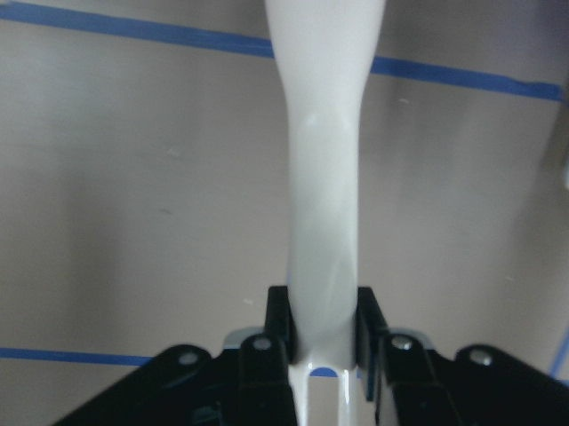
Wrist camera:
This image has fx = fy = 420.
> Is the spot at pixel (90, 125) nearer to the camera than the spot at pixel (128, 315), or the other way round?
the spot at pixel (90, 125)
> Along the viewing direction, how far away is the spot at pixel (294, 136)? In inches, please. Roughly is fine.
5 inches
> distance from the spot at pixel (294, 136) to the spot at pixel (175, 167)? In inches, please. Roughly is fine.
6 inches
> What is the true 3D distance from the spot at pixel (180, 93) to the spot at pixel (516, 301)? In inches, please. Roughly is fine.
12 inches
> How far into the scene is the spot at pixel (180, 93), counting from the camera? In inches, please. Roughly is fine.
10 inches
> From where the camera stands, is the spot at pixel (516, 301) or the spot at pixel (175, 167) closer?
the spot at pixel (175, 167)
